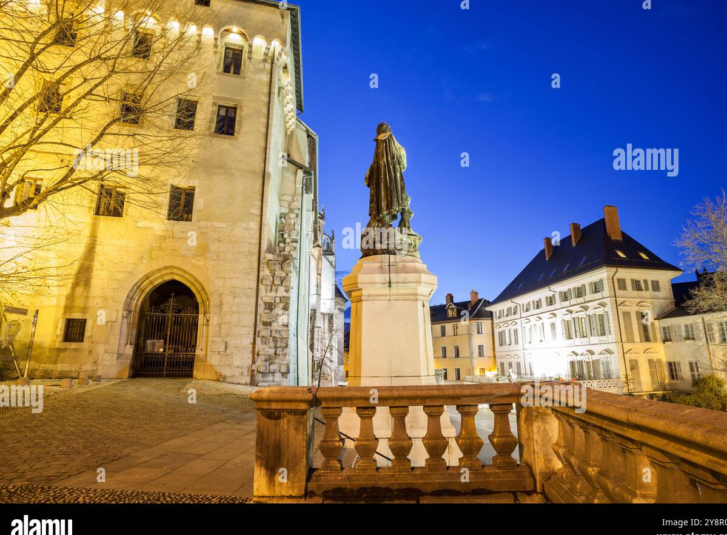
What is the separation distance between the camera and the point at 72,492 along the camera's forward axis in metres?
3.68

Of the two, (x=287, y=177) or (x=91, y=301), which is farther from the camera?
(x=287, y=177)

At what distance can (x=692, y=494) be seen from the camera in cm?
161

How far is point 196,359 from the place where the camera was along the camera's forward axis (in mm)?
14747

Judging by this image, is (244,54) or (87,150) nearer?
(87,150)

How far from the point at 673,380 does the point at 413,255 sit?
1326 inches

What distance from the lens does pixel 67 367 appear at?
14007 millimetres

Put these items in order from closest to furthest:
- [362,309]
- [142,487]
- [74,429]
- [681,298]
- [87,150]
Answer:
1. [142,487]
2. [362,309]
3. [74,429]
4. [87,150]
5. [681,298]

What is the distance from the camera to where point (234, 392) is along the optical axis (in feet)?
42.4

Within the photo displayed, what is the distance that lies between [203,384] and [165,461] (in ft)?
29.3

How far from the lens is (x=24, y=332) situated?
14.2 meters

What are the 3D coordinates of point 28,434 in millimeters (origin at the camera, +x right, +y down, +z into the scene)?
(-5892, 2927, 6549)

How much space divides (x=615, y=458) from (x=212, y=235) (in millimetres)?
16129

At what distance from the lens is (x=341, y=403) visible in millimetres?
3025

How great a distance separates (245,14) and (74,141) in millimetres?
10209

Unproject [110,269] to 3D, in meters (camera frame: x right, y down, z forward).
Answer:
(-10.22, 0.08, 14.93)

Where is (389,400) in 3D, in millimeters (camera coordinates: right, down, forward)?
(219, 1099, 2993)

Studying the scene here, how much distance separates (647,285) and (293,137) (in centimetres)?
3101

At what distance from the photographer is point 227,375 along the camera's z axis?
48.0 feet

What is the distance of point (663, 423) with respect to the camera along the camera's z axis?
165 cm

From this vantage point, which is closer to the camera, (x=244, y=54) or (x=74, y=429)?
(x=74, y=429)

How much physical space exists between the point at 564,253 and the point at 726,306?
60.9 feet
